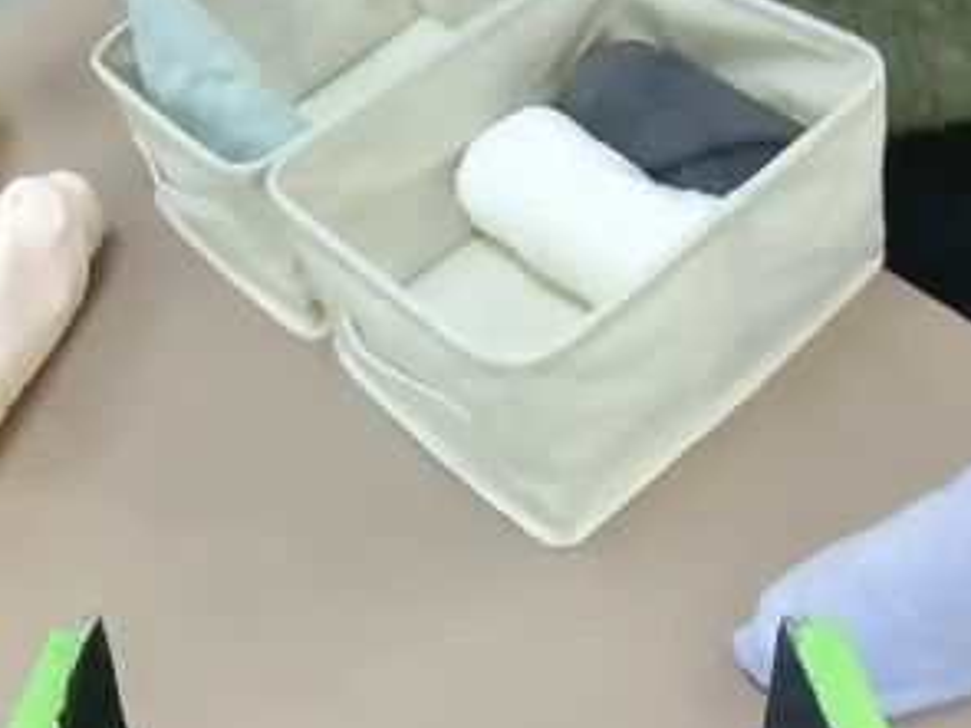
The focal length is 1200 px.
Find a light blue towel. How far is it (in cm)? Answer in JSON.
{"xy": [202, 77], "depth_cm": 73.8}
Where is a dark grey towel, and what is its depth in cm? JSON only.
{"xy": [640, 100], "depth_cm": 70.0}
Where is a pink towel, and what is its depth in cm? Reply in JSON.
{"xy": [18, 284], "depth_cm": 75.6}
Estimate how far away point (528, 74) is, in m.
0.722
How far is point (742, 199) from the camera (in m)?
0.542
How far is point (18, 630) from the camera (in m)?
0.659
